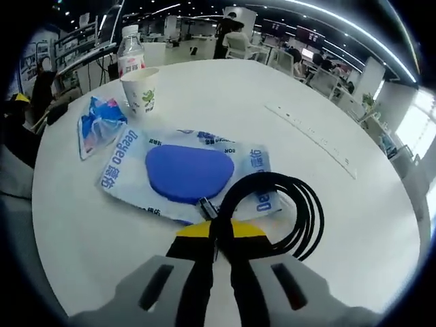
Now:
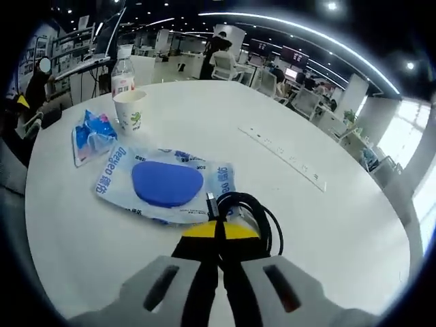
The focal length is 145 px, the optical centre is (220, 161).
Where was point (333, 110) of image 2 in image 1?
[351, 93]
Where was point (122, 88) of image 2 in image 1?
[130, 67]
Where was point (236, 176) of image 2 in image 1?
[271, 161]
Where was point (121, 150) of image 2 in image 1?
[132, 134]
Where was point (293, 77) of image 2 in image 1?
[310, 57]
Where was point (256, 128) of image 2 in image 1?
[283, 107]
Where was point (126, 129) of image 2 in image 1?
[137, 112]
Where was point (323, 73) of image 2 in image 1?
[339, 55]
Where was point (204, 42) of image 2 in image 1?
[214, 25]
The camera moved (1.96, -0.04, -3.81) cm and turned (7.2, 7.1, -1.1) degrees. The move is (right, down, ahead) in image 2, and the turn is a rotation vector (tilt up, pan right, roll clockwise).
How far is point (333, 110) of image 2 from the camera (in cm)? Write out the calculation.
Same point in image 1: (351, 93)
Lens distortion: too large to triangulate
Estimated depth ≈ 368.4 cm
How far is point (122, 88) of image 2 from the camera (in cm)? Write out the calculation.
Same point in image 1: (130, 67)
Lens distortion: too large to triangulate
Estimated depth ≈ 22.1 cm
